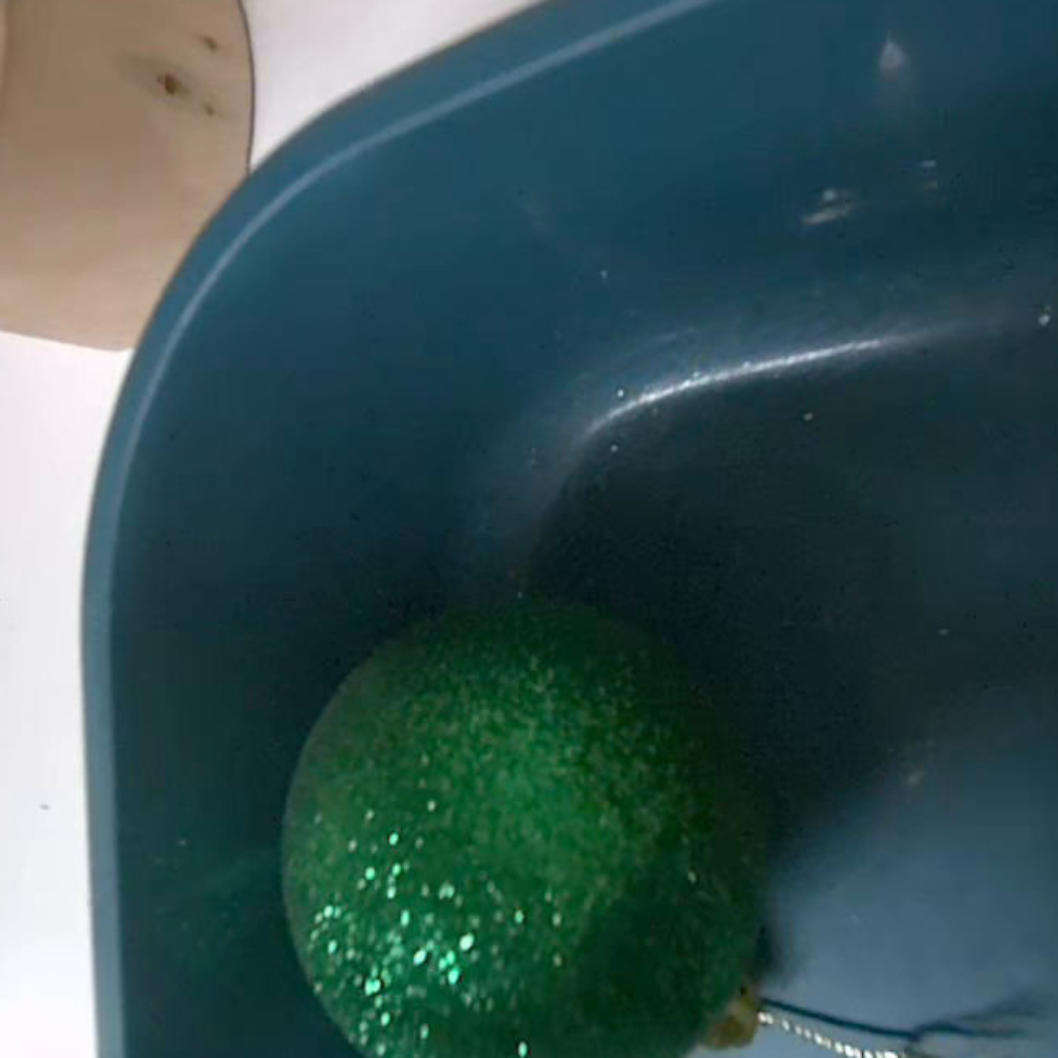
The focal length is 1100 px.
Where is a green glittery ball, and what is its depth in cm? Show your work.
Location: (522, 862)
Edge pixels: (289, 937), (745, 785)
Size in pixels = sqrt((745 - 289)**2 + (937 - 785)**2) = 481 px
True size ~ 5.3 cm
Depth = focal length * true size / size in pixels = 1100 * 5.3 / 481 = 12.1 cm
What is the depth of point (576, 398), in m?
0.156
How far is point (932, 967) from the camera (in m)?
0.139
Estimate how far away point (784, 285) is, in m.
0.135
